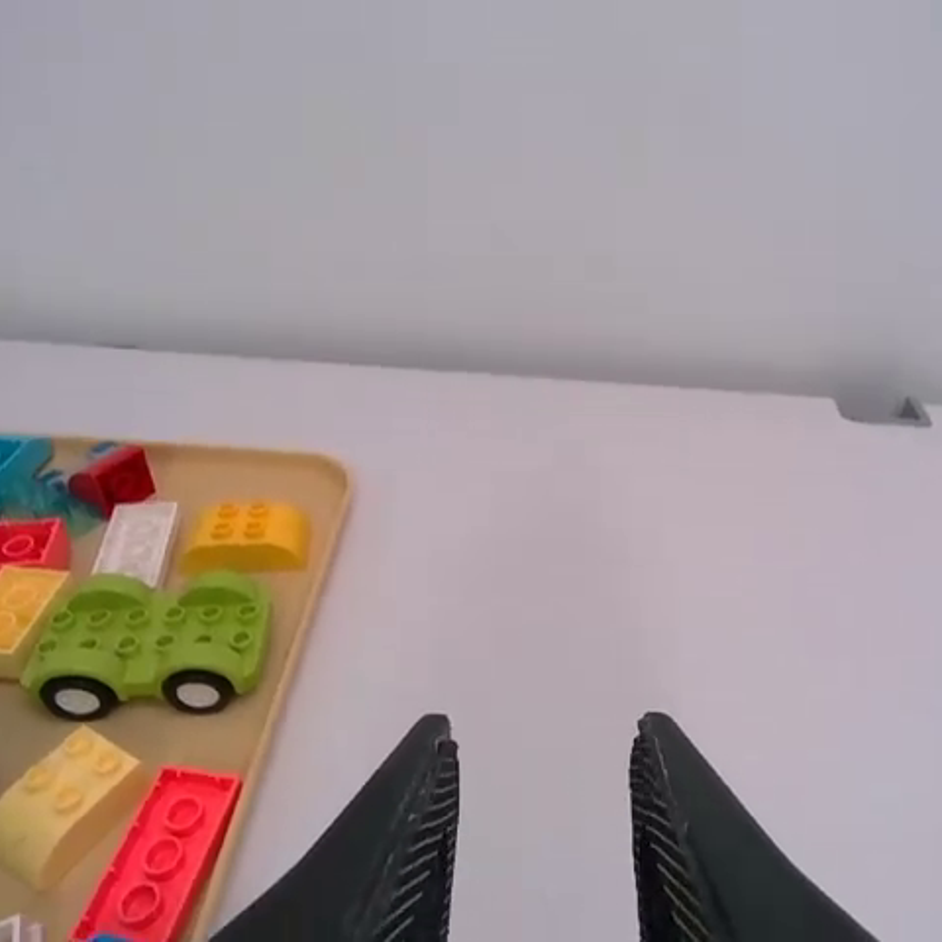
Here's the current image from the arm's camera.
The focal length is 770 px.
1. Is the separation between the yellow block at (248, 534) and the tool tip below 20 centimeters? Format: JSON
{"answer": false}
